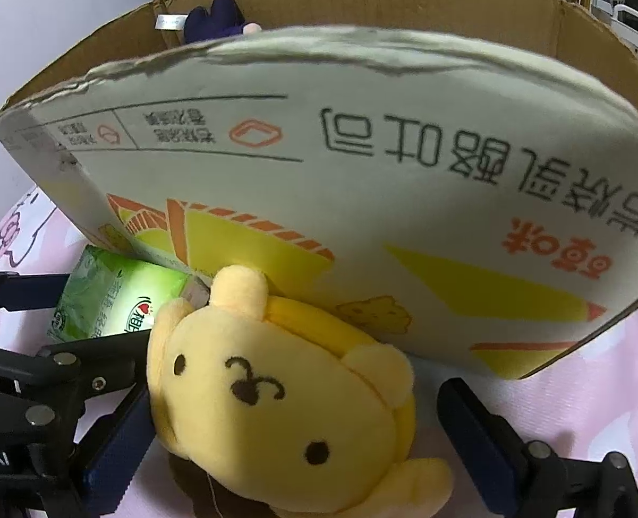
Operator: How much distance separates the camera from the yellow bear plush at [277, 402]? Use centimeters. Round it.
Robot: about 8 centimeters
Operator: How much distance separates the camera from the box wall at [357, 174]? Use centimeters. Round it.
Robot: about 5 centimeters
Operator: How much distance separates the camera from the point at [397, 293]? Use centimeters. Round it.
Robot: about 8 centimeters
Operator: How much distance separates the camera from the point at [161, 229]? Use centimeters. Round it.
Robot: about 10 centimeters
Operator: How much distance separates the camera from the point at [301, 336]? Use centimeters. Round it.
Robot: about 9 centimeters
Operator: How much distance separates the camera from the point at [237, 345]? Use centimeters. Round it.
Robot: about 9 centimeters
